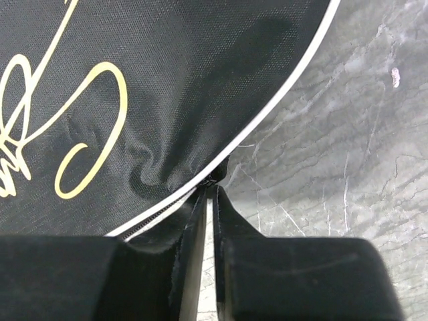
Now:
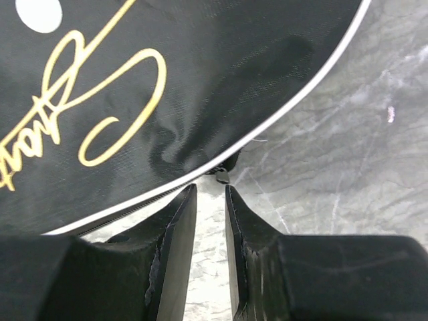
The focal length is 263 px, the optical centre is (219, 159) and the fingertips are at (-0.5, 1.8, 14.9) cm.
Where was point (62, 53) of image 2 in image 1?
[10, 82]
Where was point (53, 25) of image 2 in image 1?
out of view
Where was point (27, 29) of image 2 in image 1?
out of view
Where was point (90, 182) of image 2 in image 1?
[72, 215]
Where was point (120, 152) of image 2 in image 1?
[96, 180]
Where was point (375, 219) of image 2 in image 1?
[394, 199]
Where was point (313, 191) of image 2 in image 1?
[317, 179]
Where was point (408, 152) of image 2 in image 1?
[423, 119]
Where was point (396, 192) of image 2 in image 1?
[414, 167]
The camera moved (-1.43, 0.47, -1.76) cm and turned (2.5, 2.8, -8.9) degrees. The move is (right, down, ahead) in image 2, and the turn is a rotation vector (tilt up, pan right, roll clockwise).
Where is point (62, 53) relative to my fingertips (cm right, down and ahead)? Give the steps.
In image 1: (10, 82)
Lens distortion: small
Without the rotation = (10, 82) rotated by (-2.5, -2.8, 8.9) degrees = (6, 58)
Shift in x = 6 - 62 = -56 px
Pixels from centre = 6 - 219 = -213 px
Depth = (focal length * move right - pixels from centre * move ahead) / shift = (263 * (-1.43) - (-213) * (-1.76)) / (-56) = (-376.09 - 374.88) / (-56) = -750.97 / (-56) = 13.4 cm
Right of the camera = (x - centre x) * depth / focal length = (62 - 219) * 13.4 / 263 = -8.0 cm
Down from the camera = (y - centre y) * depth / focal length = (53 - 159) * 13.4 / 263 = -5.4 cm
From the fingertips = (right, down, depth) - fingertips = (-8.0, -5.4, 13.4) - (-0.5, 1.8, 14.9) = (-7.5, -7.2, -1.5) cm
If I closed now, would that point be between the fingertips? no
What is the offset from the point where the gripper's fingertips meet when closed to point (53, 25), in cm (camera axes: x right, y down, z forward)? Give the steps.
In image 1: out of view, so can't triangulate
Depth ~ 13.9 cm
Right of the camera = (x - centre x) * depth / focal length = (53 - 219) * 13.9 / 263 = -8.8 cm
Down from the camera = (y - centre y) * depth / focal length = (25 - 159) * 13.9 / 263 = -7.1 cm
From the fingertips = (right, down, depth) - fingertips = (-8.8, -7.1, 13.9) - (-0.5, 1.8, 14.9) = (-8.3, -8.9, -1.0) cm
If I closed now, would that point be between the fingertips? no
